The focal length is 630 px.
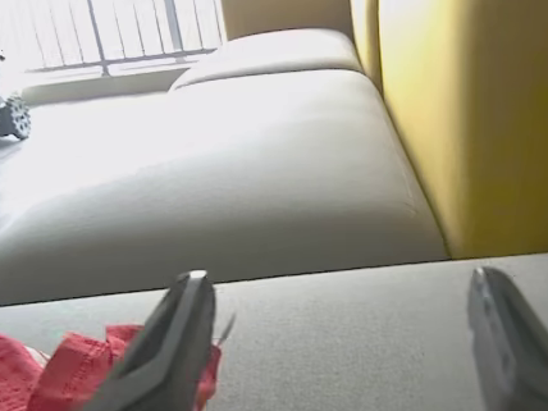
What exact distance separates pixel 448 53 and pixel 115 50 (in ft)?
12.54

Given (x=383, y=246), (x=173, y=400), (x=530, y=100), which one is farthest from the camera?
(x=383, y=246)

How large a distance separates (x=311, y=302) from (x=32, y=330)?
0.21m

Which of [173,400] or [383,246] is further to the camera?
[383,246]

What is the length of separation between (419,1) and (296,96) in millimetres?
497

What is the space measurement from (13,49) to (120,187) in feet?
12.42

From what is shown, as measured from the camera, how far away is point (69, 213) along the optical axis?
818mm

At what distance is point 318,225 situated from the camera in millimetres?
716

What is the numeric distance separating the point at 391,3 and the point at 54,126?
2.52 m

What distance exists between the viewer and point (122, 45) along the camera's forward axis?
164.54 inches

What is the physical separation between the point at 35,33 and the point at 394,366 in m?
4.29

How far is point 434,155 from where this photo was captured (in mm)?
759

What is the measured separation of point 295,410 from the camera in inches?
13.42

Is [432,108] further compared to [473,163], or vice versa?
[432,108]

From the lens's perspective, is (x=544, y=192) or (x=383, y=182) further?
(x=383, y=182)

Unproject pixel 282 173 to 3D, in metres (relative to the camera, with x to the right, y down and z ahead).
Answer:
(0.013, -0.042, 0.841)

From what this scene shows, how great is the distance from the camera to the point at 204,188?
824mm

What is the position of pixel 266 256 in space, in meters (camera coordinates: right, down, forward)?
(-0.006, 0.057, 0.704)

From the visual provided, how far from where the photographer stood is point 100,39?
13.660 ft

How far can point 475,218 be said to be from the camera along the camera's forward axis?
25.62 inches

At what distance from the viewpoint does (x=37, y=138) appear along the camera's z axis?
123.11 inches

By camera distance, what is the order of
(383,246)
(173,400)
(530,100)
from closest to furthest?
1. (173,400)
2. (530,100)
3. (383,246)

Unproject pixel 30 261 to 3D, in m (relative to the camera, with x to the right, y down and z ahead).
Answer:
(-0.275, 0.065, 0.744)
